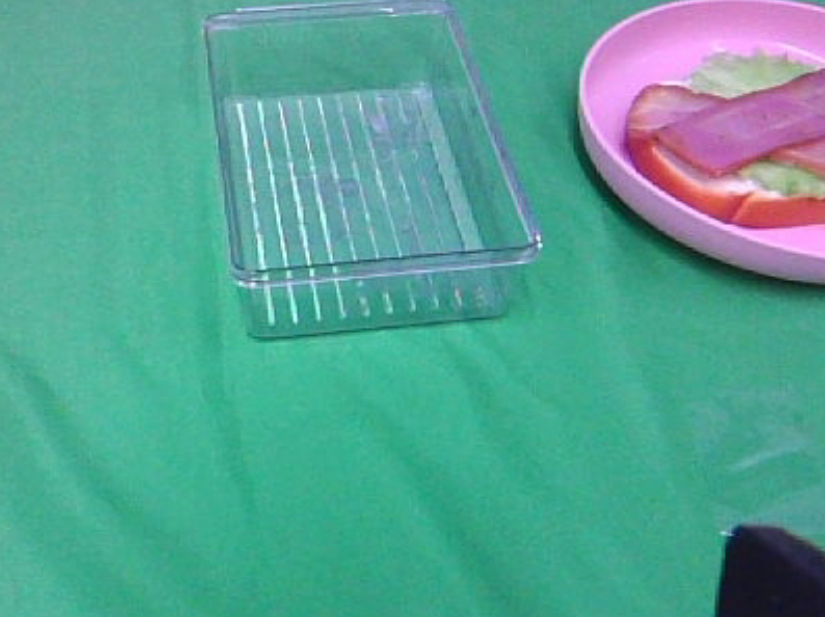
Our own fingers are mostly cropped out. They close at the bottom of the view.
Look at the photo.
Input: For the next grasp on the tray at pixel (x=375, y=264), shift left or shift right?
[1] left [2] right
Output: 2
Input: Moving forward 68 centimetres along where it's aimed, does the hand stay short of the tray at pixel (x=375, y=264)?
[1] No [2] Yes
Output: 1
